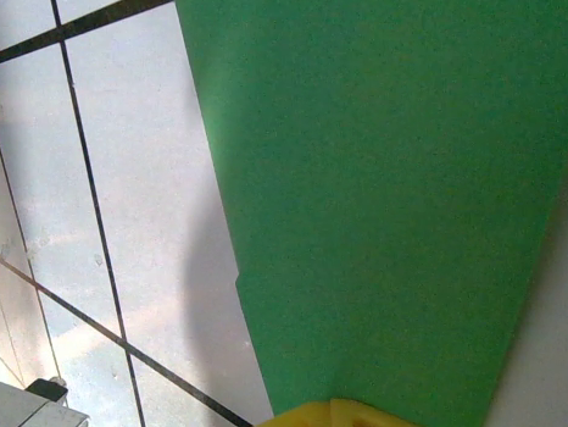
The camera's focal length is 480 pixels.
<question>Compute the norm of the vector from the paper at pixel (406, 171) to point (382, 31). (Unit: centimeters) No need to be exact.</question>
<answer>approximately 2 cm</answer>
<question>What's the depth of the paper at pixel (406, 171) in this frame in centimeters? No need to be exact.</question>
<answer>approximately 6 cm</answer>
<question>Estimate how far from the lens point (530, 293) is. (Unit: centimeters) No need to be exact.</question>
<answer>approximately 6 cm</answer>
